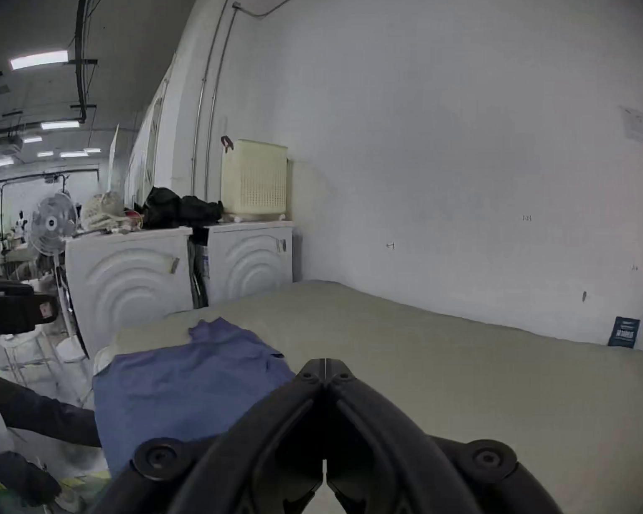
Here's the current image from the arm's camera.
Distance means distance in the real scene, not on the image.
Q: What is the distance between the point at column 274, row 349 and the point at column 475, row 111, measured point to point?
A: 1.26 m.
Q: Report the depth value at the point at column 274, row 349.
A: 0.65 m.
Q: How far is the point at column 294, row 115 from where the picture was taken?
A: 1.53 m.
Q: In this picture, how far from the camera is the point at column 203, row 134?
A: 1.68 m.
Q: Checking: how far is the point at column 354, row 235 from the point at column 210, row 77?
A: 1.89 m.
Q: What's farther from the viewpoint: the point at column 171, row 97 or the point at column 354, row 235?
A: The point at column 171, row 97.
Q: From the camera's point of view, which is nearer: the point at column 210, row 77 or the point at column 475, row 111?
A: The point at column 475, row 111.
